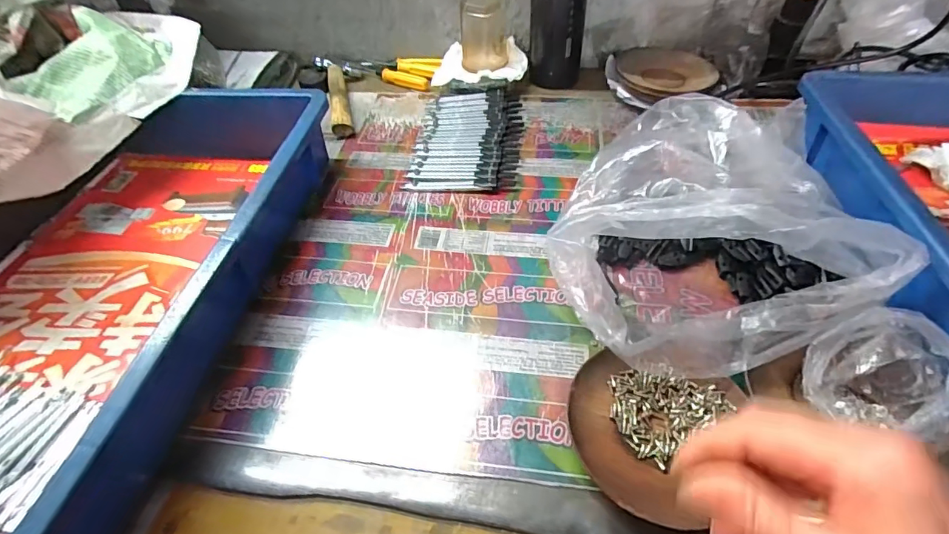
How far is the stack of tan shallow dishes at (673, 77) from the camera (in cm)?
58.2
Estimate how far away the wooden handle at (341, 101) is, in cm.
57.9
